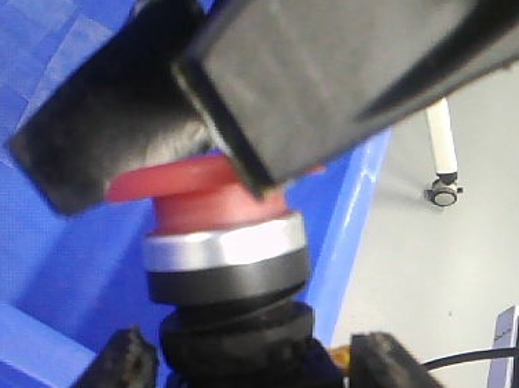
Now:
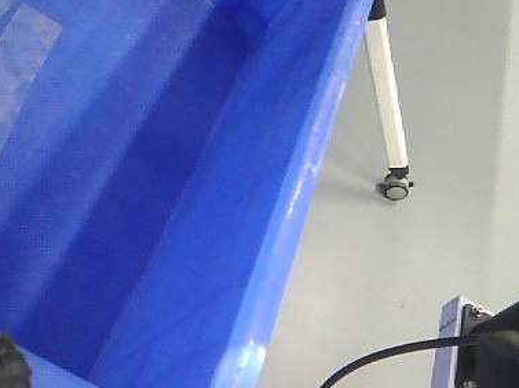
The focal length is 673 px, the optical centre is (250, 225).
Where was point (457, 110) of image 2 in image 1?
[508, 113]
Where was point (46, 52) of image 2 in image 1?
hidden
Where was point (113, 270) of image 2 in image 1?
hidden
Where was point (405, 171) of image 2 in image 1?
[453, 176]
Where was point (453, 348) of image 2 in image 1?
[509, 359]
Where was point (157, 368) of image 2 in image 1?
hidden
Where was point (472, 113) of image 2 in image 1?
out of view
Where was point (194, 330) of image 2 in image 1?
hidden
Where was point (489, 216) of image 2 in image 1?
out of view
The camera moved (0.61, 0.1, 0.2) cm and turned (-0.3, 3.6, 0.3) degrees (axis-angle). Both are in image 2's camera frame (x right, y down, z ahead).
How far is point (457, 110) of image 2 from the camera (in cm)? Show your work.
Match in image 1: (508, 113)
Lens distortion: small
With the camera's turn undone = (508, 113) rotated by (0.3, -3.6, -0.3) degrees = (460, 111)
Shift in x = 460 - 457 = 3 px, too small to triangulate
Depth by eye ≈ 205.2 cm
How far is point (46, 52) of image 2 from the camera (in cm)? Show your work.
Match in image 1: hidden, so can't triangulate
Depth by eye ≈ 45.5 cm
